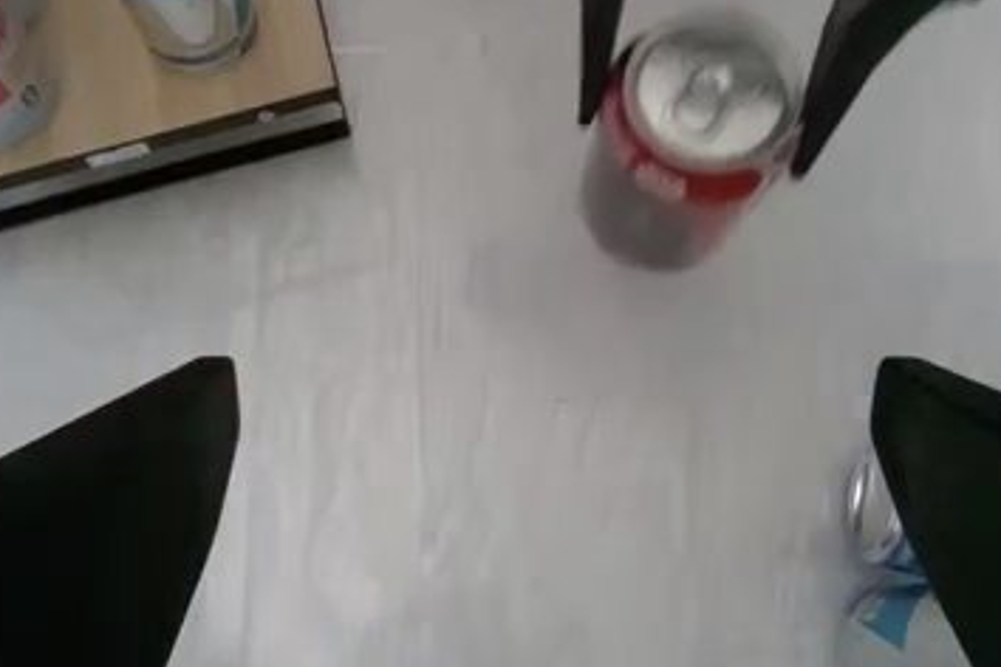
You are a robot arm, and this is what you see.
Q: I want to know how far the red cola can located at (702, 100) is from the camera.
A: ~11.1 in
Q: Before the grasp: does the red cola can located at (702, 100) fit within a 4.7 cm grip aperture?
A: no
